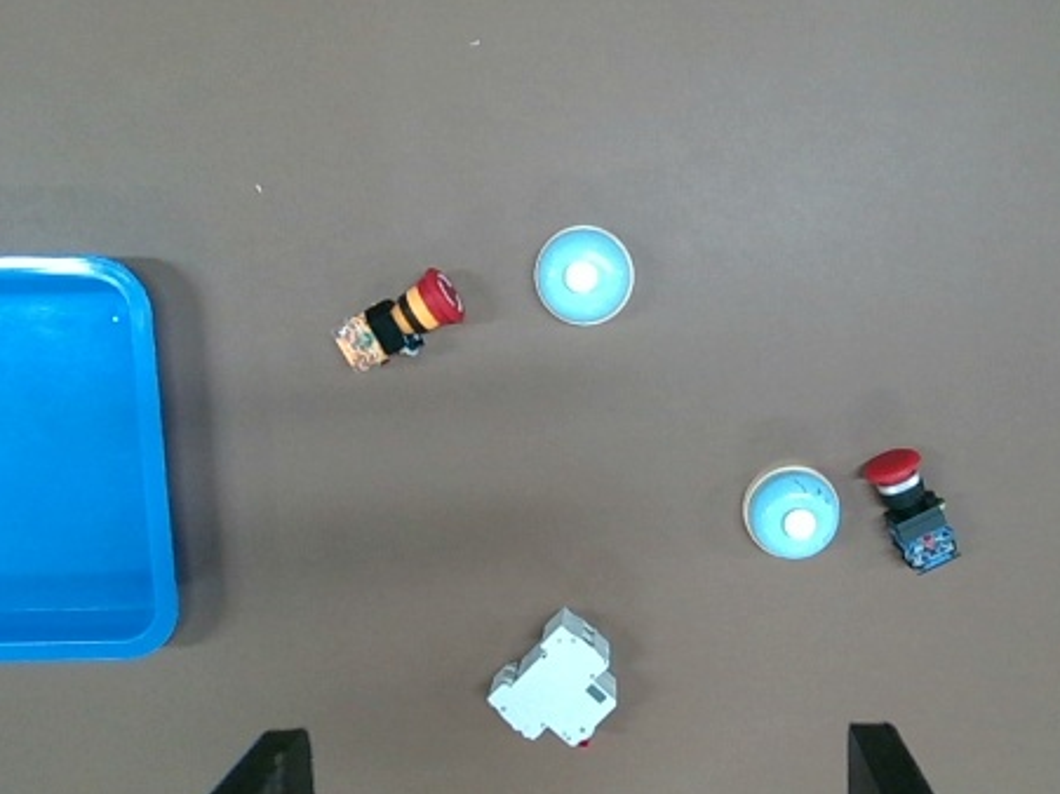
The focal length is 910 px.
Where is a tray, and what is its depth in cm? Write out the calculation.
Pixel: (27, 492)
Endpoints: (23, 258), (31, 658)
Apparent size = √((31 - 23)² + (658 - 258)²) = 400 px
True size ≈ 25.8 cm
Distance = focal length · true size / apparent size = 910 · 25.8 / 400 = 58.7 cm
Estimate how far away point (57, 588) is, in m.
0.617
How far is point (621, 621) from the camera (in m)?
0.631
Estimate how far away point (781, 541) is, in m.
0.594
